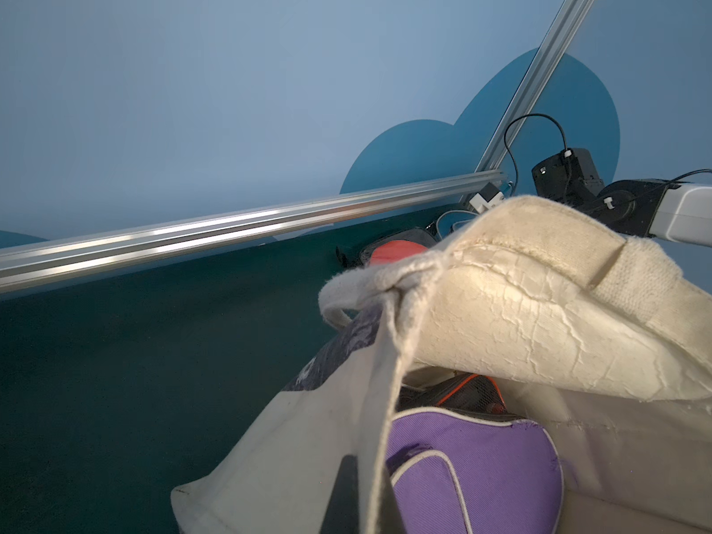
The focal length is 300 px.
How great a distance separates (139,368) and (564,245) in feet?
1.32

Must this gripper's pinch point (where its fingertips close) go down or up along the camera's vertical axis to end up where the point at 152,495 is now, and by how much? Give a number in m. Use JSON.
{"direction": "down", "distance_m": 0.138}

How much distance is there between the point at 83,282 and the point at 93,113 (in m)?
0.19

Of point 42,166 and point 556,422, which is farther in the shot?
point 42,166

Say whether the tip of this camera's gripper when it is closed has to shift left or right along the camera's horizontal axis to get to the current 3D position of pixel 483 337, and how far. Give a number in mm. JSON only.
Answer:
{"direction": "right", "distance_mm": 71}

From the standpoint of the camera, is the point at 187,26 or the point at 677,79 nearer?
the point at 187,26

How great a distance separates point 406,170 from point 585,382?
19.38 inches

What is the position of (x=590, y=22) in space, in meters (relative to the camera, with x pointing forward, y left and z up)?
(0.539, -0.414, 0.402)

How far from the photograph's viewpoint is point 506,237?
5.58 inches

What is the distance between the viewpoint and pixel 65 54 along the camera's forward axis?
10.58 inches

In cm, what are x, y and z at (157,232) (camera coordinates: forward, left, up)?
(38.5, 25.1, 4.0)

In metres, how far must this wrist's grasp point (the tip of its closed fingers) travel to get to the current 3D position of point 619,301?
0.14

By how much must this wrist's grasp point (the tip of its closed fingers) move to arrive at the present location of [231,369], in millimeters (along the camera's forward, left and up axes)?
(258, 149, -59)

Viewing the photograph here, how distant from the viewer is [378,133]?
1.672ft

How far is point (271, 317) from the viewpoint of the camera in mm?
408

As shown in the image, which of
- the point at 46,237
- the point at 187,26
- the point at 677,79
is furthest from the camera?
the point at 677,79

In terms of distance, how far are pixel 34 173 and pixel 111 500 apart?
0.30 meters

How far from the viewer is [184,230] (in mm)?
400

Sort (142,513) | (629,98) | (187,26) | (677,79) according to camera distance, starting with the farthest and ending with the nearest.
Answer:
(629,98) → (677,79) → (187,26) → (142,513)

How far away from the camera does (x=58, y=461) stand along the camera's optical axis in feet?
0.86

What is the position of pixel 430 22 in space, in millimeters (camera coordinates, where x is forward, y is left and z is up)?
(432, -105, 320)

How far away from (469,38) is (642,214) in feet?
1.14

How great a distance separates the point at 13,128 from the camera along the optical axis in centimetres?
28.0

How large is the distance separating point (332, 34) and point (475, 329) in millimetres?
377

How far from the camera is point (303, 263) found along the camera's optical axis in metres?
0.48

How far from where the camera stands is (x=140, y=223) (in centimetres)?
39.5

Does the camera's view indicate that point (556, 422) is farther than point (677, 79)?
No
